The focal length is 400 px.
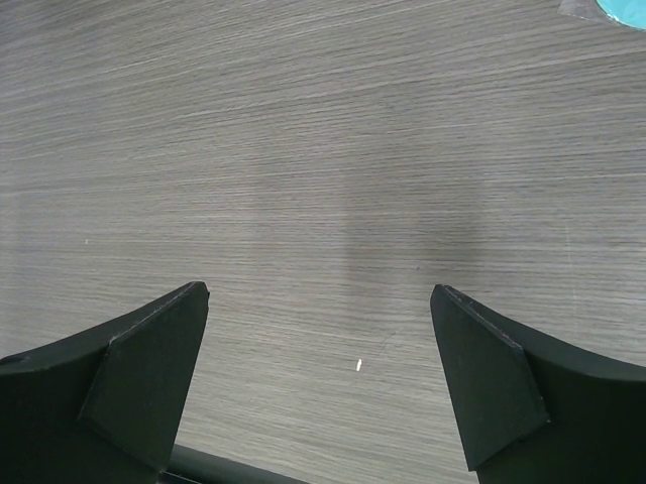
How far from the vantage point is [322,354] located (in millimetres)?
283

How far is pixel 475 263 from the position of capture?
24.0 centimetres

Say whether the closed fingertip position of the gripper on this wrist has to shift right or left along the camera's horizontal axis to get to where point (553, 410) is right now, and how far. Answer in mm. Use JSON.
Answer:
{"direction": "right", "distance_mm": 44}

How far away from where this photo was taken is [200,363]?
32.8cm

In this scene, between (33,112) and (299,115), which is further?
(33,112)

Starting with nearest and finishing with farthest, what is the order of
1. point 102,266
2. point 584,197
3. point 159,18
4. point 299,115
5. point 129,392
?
1. point 129,392
2. point 584,197
3. point 299,115
4. point 159,18
5. point 102,266

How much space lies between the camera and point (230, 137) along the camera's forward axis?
30.6 centimetres

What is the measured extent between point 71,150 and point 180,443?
0.957 ft

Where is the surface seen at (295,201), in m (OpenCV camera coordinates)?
(-0.021, -0.029, 0.286)

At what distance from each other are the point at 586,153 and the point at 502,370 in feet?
0.59

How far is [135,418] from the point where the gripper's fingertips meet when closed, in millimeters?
74

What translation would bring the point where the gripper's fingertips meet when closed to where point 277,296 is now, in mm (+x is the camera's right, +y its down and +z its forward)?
(-33, 23, 147)

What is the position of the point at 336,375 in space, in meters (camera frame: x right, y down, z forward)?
(0.009, 0.095, 0.280)

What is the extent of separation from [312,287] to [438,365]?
0.325 feet

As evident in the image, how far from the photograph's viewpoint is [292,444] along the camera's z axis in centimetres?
29.7

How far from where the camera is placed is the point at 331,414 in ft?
0.93

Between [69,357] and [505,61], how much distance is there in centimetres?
25.3

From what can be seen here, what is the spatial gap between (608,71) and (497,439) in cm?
21.2

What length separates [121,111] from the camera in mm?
350

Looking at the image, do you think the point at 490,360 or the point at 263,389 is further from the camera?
the point at 263,389

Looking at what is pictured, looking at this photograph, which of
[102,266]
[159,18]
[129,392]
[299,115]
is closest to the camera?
[129,392]

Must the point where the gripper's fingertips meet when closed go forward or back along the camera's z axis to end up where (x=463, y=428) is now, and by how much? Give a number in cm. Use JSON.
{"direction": "back", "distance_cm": 3.4}

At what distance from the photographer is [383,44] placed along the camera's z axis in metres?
0.26

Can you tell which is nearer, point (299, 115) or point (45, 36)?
point (299, 115)

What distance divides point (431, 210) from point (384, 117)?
6.8 centimetres

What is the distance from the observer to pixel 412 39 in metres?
0.25

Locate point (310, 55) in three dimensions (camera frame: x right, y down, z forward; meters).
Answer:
(-0.010, -0.131, 0.277)
